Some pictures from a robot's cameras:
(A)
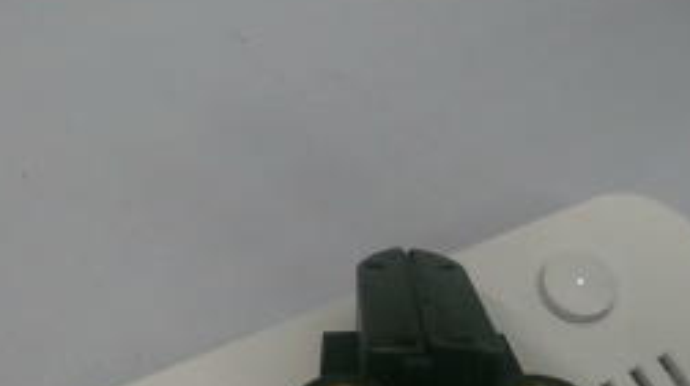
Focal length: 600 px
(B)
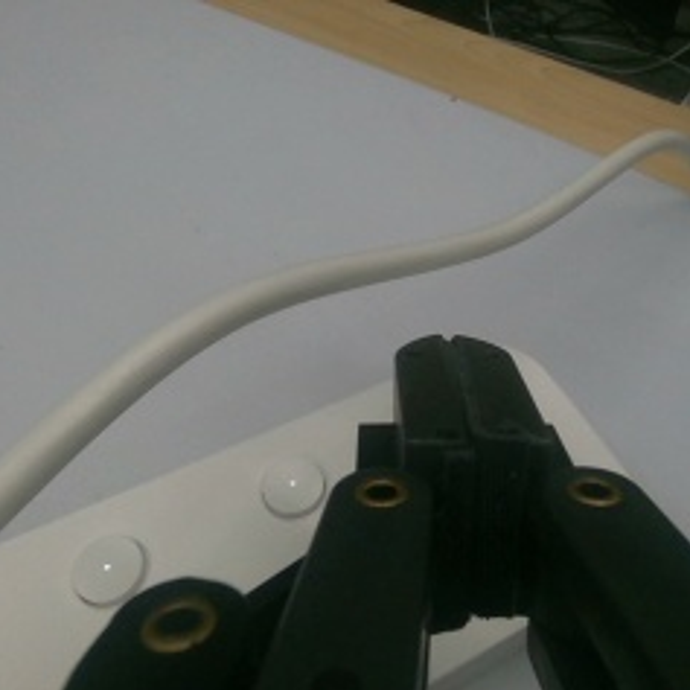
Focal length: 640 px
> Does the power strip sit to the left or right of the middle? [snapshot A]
Right
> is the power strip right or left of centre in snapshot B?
Left
